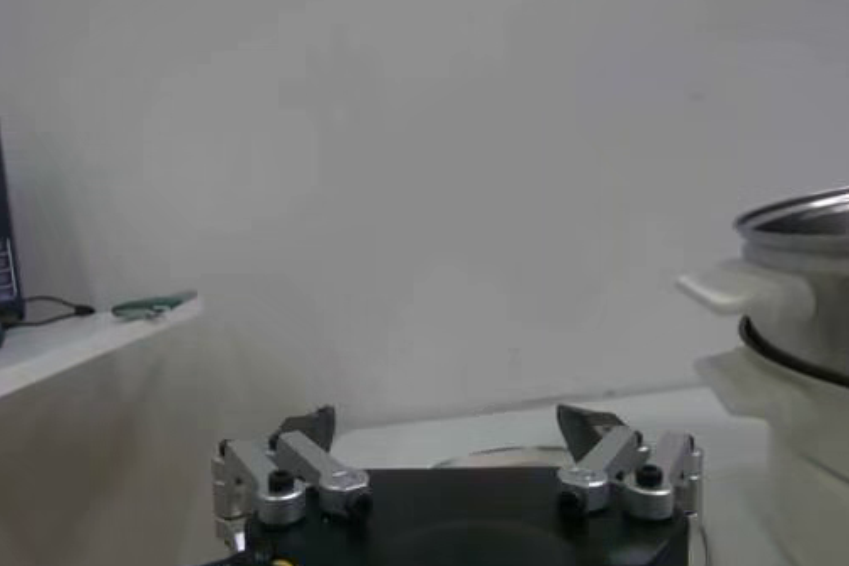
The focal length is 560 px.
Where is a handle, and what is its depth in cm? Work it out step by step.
Position in the image: (738, 288)
Edge pixels: (677, 281), (814, 297)
Size in pixels = √((814 - 677)² + (297 - 281)²) = 138 px
Physical size ≈ 8.0 cm
Distance from the camera = focal length × physical size / size in pixels = 560 × 8.0 / 138 = 32.5 cm
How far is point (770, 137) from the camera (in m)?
0.590
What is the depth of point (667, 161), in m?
0.612
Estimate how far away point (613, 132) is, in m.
0.615
